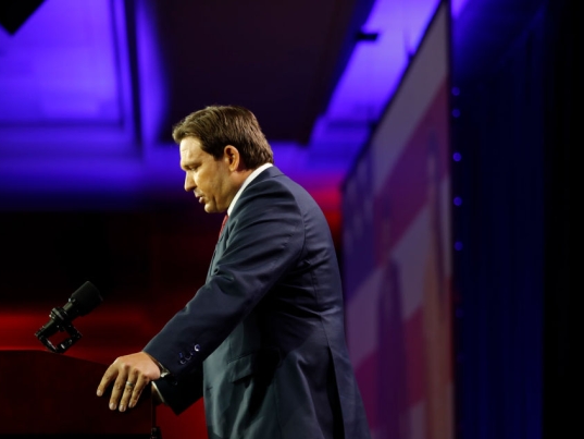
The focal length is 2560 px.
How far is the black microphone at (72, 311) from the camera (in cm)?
604.4
